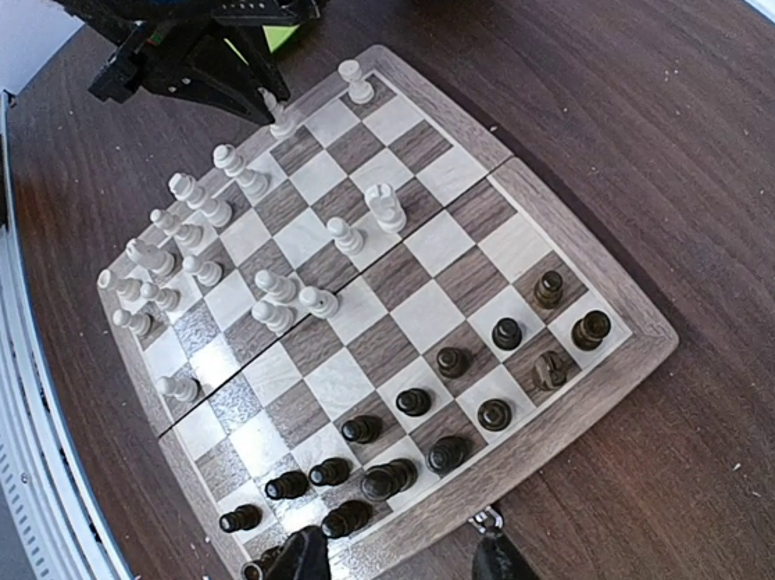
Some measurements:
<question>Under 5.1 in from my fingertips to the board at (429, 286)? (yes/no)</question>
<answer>No</answer>
